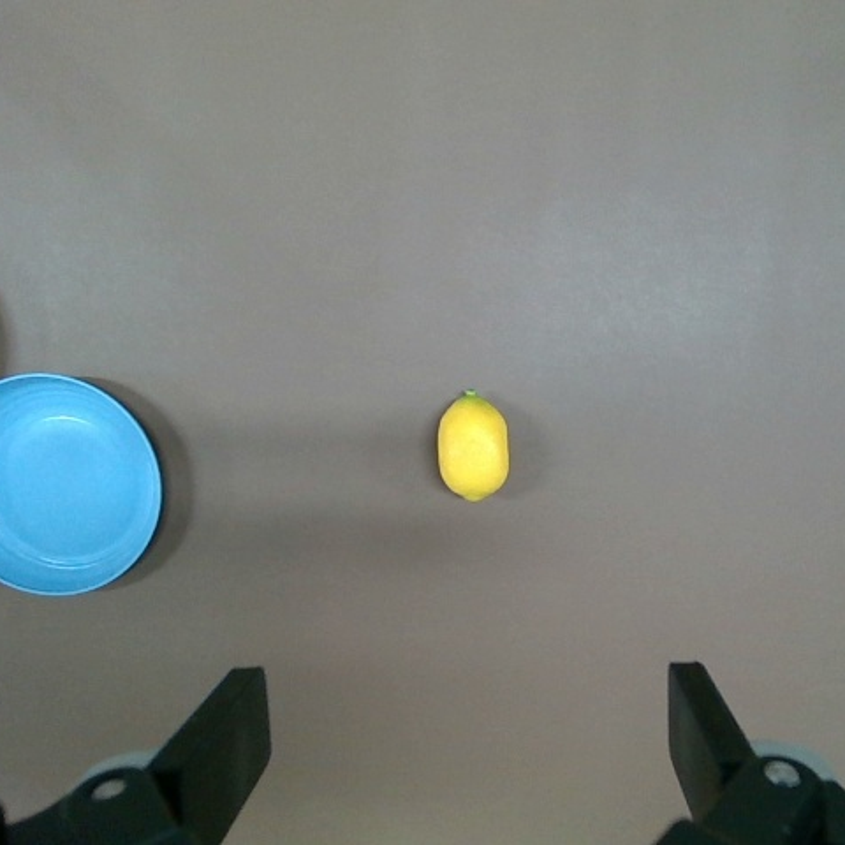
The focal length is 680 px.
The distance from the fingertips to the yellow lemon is three hundred eighty-one millimetres.
